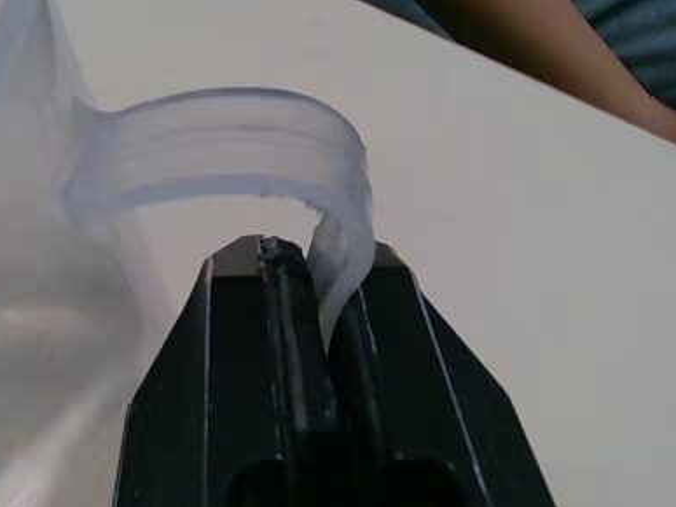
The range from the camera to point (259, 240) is 8.0 centimetres.
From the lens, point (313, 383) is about 6.2 centimetres away.
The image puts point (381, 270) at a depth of 7.4 centimetres.
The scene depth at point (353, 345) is 6.7 centimetres.
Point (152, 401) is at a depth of 6.2 centimetres.
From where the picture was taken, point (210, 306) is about 6.9 centimetres away.
